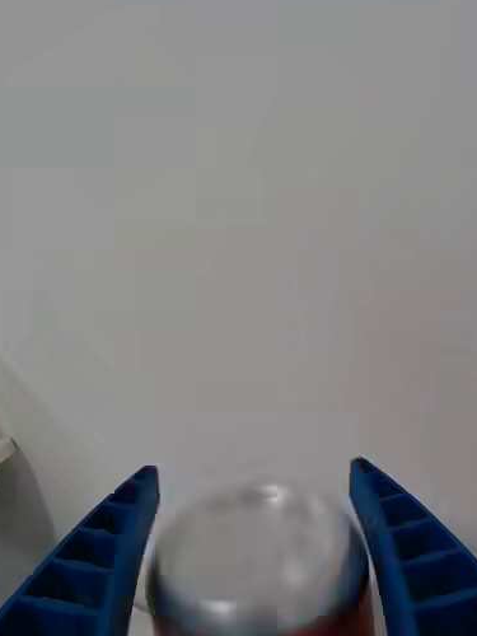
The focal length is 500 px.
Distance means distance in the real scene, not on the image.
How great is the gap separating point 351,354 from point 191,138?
0.13 m

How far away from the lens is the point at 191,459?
38.7cm

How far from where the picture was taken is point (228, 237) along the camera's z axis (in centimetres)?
26.5

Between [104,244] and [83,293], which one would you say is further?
[83,293]

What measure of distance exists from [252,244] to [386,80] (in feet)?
0.33

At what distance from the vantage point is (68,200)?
0.35m

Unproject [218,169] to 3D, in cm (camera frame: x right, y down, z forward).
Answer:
(-1.0, -7.4, 25.0)

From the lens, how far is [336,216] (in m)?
0.22

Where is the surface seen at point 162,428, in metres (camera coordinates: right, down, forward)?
(-0.060, 0.088, 0.397)

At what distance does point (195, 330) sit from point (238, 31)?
0.548 ft

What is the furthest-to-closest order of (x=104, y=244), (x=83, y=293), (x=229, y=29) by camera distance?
1. (x=83, y=293)
2. (x=104, y=244)
3. (x=229, y=29)

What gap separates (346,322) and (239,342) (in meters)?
0.08

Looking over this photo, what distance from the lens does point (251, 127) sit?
0.23 m

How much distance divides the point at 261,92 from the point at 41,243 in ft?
0.84

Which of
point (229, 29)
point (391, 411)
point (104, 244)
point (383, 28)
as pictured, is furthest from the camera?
point (104, 244)

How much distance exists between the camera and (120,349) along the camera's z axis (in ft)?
1.28

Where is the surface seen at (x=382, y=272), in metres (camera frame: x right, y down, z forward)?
(0.063, -0.020, 0.216)

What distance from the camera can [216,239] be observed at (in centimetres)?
27.1

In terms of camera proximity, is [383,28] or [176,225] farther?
[176,225]

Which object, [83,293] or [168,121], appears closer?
[168,121]

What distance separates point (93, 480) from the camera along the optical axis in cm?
55.7

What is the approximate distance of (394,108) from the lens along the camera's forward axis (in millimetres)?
185

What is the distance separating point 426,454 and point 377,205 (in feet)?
0.40
